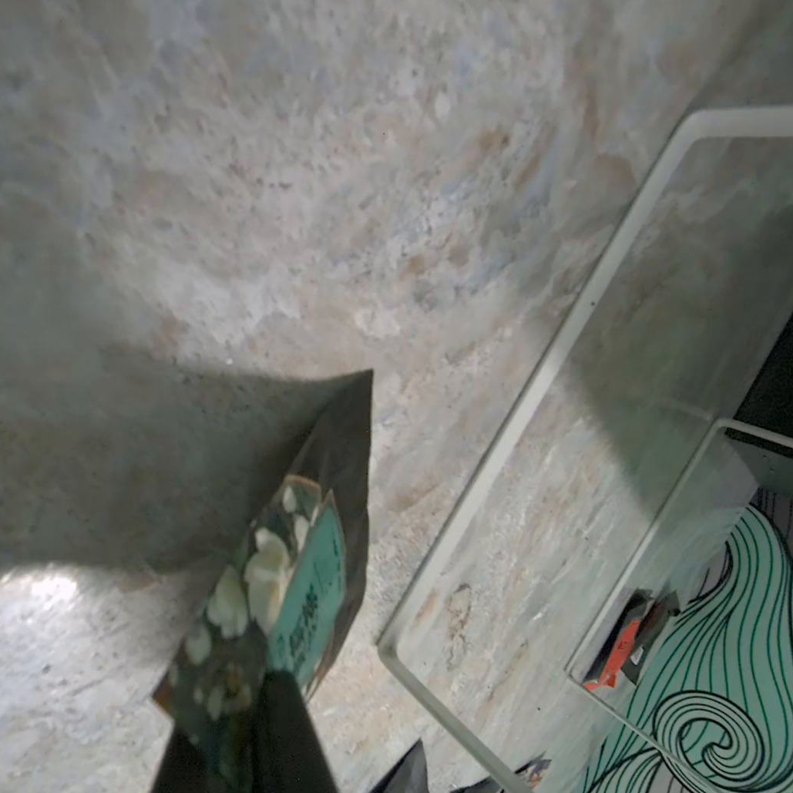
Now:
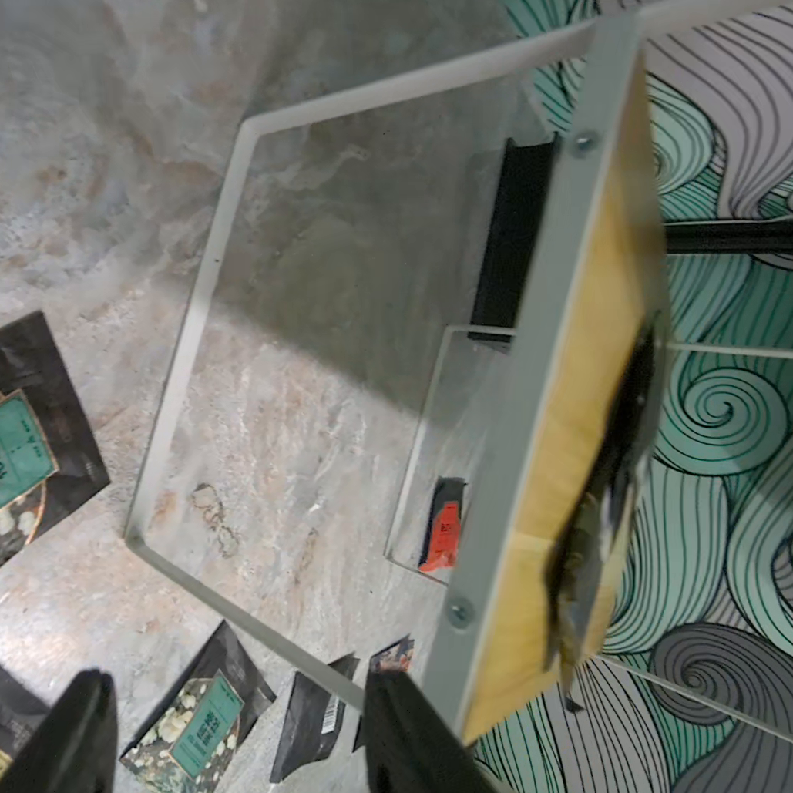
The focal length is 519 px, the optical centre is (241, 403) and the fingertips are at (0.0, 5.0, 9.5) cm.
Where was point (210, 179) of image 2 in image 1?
[627, 187]
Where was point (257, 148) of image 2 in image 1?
[685, 157]
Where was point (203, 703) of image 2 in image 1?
out of view
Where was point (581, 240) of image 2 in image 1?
out of view
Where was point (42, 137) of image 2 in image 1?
[507, 78]
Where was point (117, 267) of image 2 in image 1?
[502, 294]
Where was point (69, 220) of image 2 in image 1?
[486, 215]
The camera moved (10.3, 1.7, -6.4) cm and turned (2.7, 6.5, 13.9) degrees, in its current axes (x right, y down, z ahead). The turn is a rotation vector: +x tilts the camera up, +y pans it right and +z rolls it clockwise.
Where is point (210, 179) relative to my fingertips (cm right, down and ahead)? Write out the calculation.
Match in image 1: (627, 187)
Lens distortion: small
With the camera's turn undone = (627, 187) rotated by (-2.7, -6.5, -13.9) degrees = (483, 156)
Parallax in x = 483 − 210 = 273 px
Pixels from centre = 483 − 241 = 242 px
Depth = (focal length × move right − pixels from centre × move ahead) / parallax = (519 × 10.3 − 242 × (-6.4)) / 273 = (5345.7 − (-1548.8)) / 273 = 6894.5 / 273 = 25.3 cm
Right of the camera ≈ -1.5 cm
Down from the camera ≈ -10.3 cm
From the fingertips = (right, down, depth) − fingertips = (-1.5, -10.3, 25.3) − (0.0, 5.0, 9.5) = (-1.5, -15.3, 15.8) cm
Between the fingers? no
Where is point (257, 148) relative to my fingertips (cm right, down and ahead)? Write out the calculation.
Match in image 1: (685, 157)
Lens distortion: small
With the camera's turn undone = (685, 157) rotated by (-2.7, -6.5, -13.9) degrees = (524, 121)
Parallax in x = 524 − 257 = 267 px
Pixels from centre = 524 − 241 = 283 px
Depth = (focal length × move right − pixels from centre × move ahead) / parallax = (519 × 10.3 − 283 × (-6.4)) / 267 = (5345.7 − (-1811.2)) / 267 = 7156.9 / 267 = 26.8 cm
Right of the camera ≈ 0.8 cm
Down from the camera ≈ -12.4 cm
From the fingertips = (right, down, depth) − fingertips = (0.8, -12.4, 26.8) − (0.0, 5.0, 9.5) = (0.8, -17.4, 17.3) cm
Between the fingers? no
